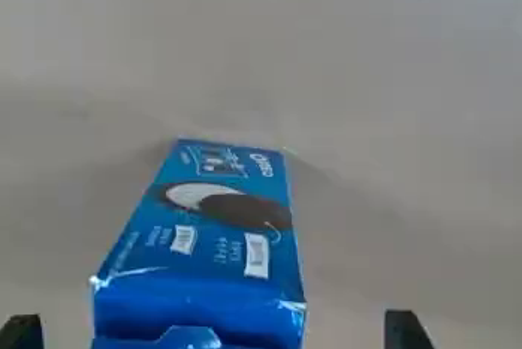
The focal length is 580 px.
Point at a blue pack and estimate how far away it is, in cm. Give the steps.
Position in the image: (198, 286)
Opposite edges: (92, 288), (303, 308)
Span in pixels = √((303 - 92)² + (308 - 288)²) = 212 px
Real span ≈ 5.9 cm
Distance = focal length × real span / span in pixels = 580 × 5.9 / 212 = 16.1 cm
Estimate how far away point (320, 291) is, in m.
0.343
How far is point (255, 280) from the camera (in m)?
0.168
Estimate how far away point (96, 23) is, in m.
0.323
